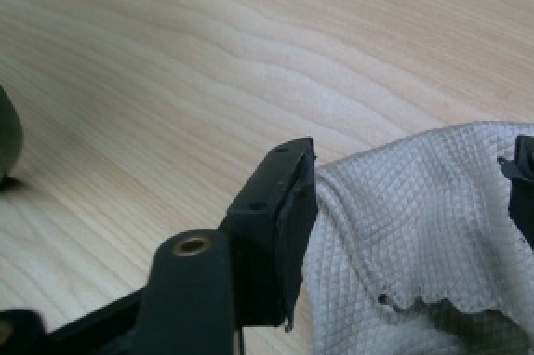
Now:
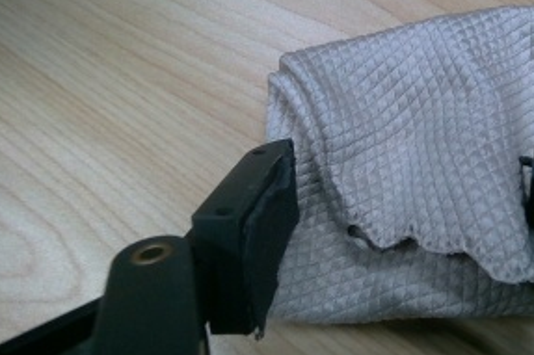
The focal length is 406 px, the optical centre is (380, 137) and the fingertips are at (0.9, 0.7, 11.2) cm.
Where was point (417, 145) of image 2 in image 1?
[422, 227]
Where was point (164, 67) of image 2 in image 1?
[221, 171]
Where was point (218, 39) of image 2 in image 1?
[262, 148]
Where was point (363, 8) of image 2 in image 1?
[373, 119]
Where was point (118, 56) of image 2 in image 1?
[186, 163]
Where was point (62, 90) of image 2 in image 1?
[147, 191]
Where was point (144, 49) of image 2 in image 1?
[205, 156]
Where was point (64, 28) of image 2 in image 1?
[147, 142]
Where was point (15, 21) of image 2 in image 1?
[114, 138]
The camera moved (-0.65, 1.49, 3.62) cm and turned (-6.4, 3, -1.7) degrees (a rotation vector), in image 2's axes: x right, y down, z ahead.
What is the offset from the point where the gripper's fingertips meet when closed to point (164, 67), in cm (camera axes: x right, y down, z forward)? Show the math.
In image 1: (221, 171)
Lens distortion: small
Without the rotation = (221, 171) rotated by (6.4, -3, 1.7) degrees = (196, 121)
Disparity in y = 121 - 67 = 54 px
Pixels from centre = 121 - 137 = -16 px
Depth = (focal length * move down - pixels from centre * move ahead) / disparity = (406 * 1.49 - (-16) * 3.62) / 54 = (604.94 - (-57.92)) / 54 = 662.86 / 54 = 12.3 cm
Right of the camera = (x - centre x) * depth / focal length = (164 - 380) * 12.3 / 406 = -6.5 cm
Down from the camera = (y - centre y) * depth / focal length = (67 - 137) * 12.3 / 406 = -2.1 cm
From the fingertips = (right, down, depth) - fingertips = (-6.5, -2.1, 12.3) - (0.9, 0.7, 11.2) = (-7.4, -2.8, 1.1) cm
Would the fingertips close on that exact spot? no
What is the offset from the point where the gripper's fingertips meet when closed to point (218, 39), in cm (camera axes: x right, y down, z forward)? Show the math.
In image 1: (262, 148)
Lens distortion: small
Without the rotation = (262, 148) rotated by (6.4, -3, 1.7) degrees = (238, 98)
Disparity in y = 98 - 39 = 59 px
Pixels from centre = 98 - 137 = -39 px
Depth = (focal length * move down - pixels from centre * move ahead) / disparity = (406 * 1.49 - (-39) * 3.62) / 59 = (604.94 - (-141.18)) / 59 = 746.12 / 59 = 12.6 cm
Right of the camera = (x - centre x) * depth / focal length = (218 - 380) * 12.6 / 406 = -5.0 cm
Down from the camera = (y - centre y) * depth / focal length = (39 - 137) * 12.6 / 406 = -3.0 cm
From the fingertips = (right, down, depth) - fingertips = (-5.0, -3.0, 12.6) - (0.9, 0.7, 11.2) = (-5.9, -3.7, 1.4) cm
Would the fingertips close on that exact spot? no
